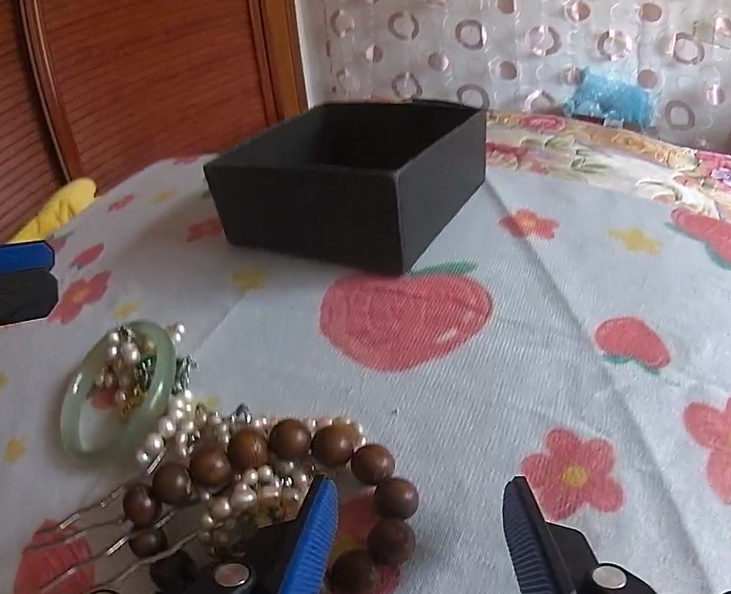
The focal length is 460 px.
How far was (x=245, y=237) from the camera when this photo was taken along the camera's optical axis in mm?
273

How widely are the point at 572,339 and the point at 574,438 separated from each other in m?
0.05

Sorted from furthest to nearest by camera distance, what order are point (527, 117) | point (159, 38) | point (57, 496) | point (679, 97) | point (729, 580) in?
point (679, 97) → point (527, 117) → point (159, 38) → point (57, 496) → point (729, 580)

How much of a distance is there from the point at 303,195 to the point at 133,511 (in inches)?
6.46

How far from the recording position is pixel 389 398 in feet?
0.56

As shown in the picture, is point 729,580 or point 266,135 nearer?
point 729,580

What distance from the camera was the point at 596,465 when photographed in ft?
0.43

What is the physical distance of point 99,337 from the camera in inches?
9.24

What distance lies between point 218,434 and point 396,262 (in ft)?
0.39

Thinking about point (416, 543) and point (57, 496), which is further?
point (57, 496)

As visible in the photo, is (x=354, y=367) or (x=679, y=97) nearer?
(x=354, y=367)

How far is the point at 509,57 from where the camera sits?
178.3 cm

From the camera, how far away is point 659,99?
1.55m

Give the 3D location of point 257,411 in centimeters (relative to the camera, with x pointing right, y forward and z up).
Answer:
(-4.4, 17.4, -4.4)

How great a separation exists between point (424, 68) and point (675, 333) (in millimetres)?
2146

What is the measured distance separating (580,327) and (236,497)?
0.509 feet

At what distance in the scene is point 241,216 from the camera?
0.26 meters

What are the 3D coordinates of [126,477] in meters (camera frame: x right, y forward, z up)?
(-0.099, 0.156, -0.067)

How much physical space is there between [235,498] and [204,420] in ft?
0.16

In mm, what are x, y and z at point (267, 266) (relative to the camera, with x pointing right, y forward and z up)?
(-56, 258, 19)

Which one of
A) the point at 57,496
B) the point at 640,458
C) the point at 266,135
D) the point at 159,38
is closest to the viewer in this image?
the point at 640,458

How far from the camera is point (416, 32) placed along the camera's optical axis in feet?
6.22

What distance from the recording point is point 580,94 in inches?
67.77
